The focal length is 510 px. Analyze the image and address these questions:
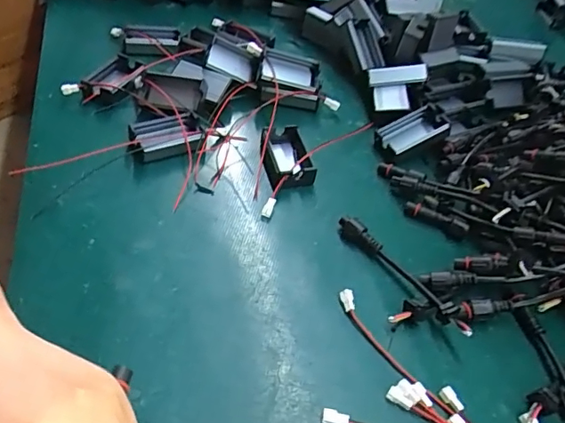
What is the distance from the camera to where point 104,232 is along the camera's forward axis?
12.64 inches

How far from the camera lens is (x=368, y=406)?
10.53 inches

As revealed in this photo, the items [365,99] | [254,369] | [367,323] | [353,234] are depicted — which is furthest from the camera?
[365,99]

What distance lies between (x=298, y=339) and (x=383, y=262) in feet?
0.270

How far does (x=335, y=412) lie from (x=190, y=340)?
8.7 cm

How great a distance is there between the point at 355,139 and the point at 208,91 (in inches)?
4.99

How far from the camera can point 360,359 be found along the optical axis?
0.286 meters

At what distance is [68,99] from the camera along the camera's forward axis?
1.347ft

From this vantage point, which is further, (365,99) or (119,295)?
(365,99)

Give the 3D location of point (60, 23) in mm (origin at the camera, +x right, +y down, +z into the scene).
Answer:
(-222, -188, 495)

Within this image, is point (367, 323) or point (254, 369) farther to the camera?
point (367, 323)

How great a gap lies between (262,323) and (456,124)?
0.835ft

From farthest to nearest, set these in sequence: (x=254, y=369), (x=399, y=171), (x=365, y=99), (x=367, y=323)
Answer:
1. (x=365, y=99)
2. (x=399, y=171)
3. (x=367, y=323)
4. (x=254, y=369)

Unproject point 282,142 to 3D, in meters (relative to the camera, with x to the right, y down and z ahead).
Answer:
(0.000, -0.055, 0.407)

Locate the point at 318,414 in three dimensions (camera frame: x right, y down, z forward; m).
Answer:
(0.018, 0.104, 0.262)

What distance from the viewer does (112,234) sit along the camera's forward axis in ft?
1.053

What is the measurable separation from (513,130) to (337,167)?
0.158 metres

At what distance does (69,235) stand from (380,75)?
0.291 meters

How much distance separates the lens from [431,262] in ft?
1.140

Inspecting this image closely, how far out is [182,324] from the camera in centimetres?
28.8

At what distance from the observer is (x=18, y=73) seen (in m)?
1.325

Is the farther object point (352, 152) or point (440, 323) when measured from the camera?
point (352, 152)

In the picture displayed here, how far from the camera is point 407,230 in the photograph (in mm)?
365
